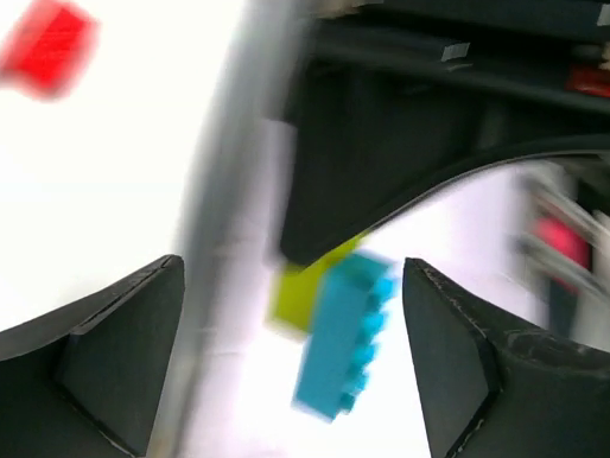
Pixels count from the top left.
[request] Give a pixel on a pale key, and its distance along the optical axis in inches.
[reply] not visible
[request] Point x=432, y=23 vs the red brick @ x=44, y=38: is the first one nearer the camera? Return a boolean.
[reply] true
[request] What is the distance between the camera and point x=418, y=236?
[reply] 21.7 inches
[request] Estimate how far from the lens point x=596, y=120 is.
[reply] 4.8 inches
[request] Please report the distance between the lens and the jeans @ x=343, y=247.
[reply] not in the image
